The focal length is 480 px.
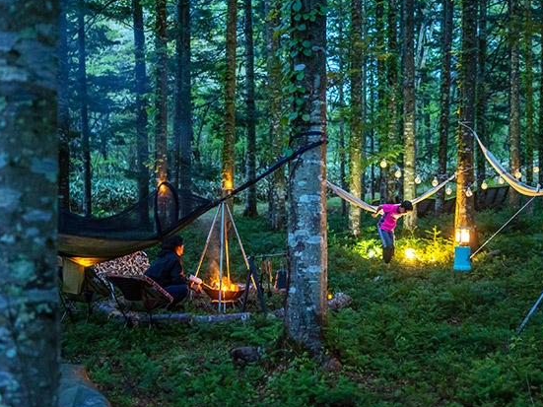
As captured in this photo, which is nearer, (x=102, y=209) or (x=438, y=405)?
(x=438, y=405)

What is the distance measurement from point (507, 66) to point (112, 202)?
46.4 feet

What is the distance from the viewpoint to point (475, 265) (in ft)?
26.6

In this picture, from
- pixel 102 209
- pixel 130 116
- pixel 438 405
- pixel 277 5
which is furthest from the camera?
pixel 130 116

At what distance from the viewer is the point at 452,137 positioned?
1733cm

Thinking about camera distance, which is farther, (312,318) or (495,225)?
(495,225)

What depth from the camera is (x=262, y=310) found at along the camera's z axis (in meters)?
6.16

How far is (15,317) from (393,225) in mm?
7571

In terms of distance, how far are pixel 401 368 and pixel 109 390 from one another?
2.46 m

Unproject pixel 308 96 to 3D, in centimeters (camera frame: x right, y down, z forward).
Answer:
(35, -100, 446)

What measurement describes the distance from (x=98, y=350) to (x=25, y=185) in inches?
148

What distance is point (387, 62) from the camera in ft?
35.3

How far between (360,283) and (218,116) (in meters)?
9.89

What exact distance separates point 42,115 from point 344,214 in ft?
48.7

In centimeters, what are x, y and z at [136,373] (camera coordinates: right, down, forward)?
(-118, 149, 432)

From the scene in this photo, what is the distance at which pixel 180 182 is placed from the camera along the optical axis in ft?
43.9

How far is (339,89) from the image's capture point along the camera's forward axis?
696 inches

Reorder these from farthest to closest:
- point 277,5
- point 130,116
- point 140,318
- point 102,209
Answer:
point 130,116 > point 102,209 > point 277,5 > point 140,318

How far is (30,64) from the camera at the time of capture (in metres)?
1.80

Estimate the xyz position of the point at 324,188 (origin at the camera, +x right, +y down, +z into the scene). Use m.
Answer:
(0.51, -0.14, 4.53)

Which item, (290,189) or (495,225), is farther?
(495,225)

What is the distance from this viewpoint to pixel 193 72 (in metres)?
14.7

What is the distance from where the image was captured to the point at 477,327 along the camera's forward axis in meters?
5.14
